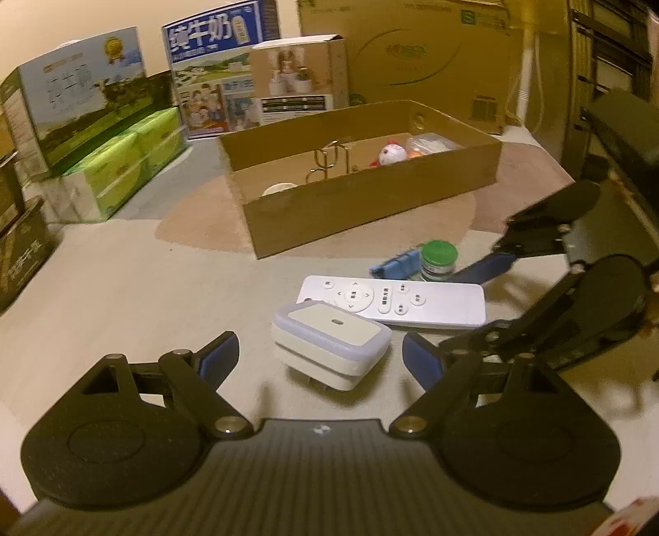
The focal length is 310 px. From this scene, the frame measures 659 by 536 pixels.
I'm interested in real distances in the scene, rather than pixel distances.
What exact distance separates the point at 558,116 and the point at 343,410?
47.98 inches

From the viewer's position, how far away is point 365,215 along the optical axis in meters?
0.32

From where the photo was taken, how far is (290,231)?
289mm

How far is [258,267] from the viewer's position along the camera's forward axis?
0.29 m

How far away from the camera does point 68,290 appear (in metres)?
0.28

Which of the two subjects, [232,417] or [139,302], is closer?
[232,417]

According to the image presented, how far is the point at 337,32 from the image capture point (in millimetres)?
454

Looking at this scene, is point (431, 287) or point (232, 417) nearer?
point (232, 417)

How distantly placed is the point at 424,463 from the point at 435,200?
340mm

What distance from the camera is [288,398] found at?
0.19 m

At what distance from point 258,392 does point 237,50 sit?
0.56 m

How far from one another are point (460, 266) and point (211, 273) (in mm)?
239

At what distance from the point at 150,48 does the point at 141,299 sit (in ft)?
4.50

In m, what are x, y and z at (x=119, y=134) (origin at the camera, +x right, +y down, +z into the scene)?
(-0.364, -0.228, 0.431)

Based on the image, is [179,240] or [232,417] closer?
[232,417]

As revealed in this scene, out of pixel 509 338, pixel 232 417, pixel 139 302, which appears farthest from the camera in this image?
pixel 139 302

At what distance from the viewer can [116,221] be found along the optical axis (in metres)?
0.39

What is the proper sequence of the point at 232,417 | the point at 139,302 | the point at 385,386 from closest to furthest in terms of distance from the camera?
the point at 232,417, the point at 385,386, the point at 139,302

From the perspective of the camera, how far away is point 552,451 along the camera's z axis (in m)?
0.04

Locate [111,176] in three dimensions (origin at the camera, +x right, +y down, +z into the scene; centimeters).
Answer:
(-32.3, -13.0, 37.9)

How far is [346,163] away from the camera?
0.42m

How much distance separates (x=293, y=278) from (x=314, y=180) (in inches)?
7.18

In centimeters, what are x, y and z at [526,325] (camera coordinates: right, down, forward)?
(11.0, 3.4, 13.6)
